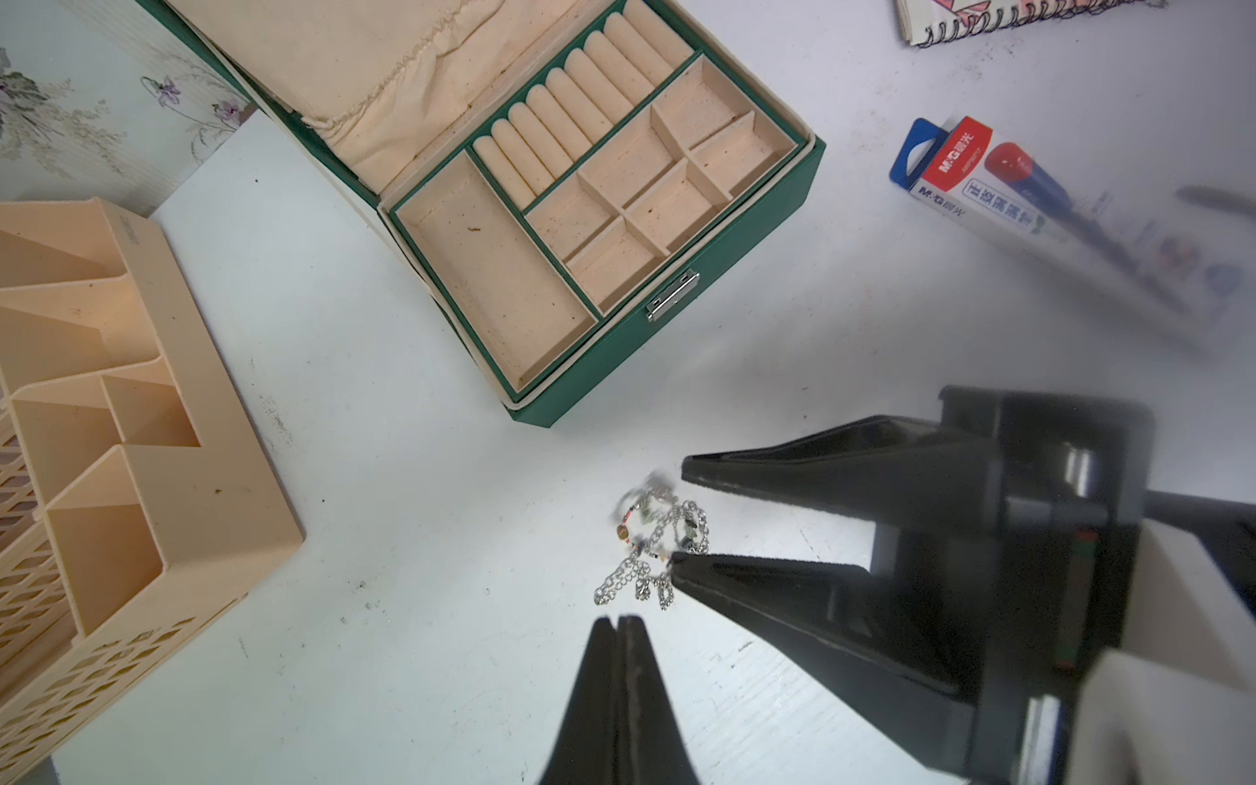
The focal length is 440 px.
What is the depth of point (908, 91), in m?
0.298
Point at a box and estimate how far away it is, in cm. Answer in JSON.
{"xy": [621, 165], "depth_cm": 28.0}
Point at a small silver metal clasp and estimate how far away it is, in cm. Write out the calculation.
Location: (687, 282)
Opposite edges: (646, 316), (698, 273)
Apparent span = sqrt((698 - 646)^2 + (316 - 273)^2) = 67 px
True span ≈ 3.8 cm
Depth = focal length * true span / apparent span = 440 * 3.8 / 67 = 25.0 cm
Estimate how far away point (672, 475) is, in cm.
29.2
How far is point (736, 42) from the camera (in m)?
0.327
